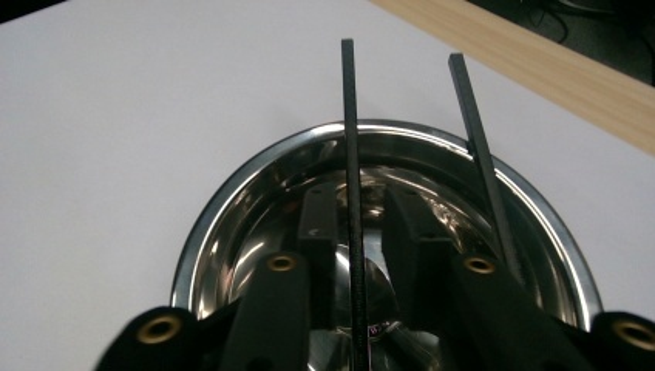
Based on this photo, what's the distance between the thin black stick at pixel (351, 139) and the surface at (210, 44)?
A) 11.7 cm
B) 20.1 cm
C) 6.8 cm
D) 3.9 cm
B) 20.1 cm
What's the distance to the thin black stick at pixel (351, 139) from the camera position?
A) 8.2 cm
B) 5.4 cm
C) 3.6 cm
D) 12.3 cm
D) 12.3 cm
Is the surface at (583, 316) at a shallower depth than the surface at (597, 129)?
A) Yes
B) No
A) Yes
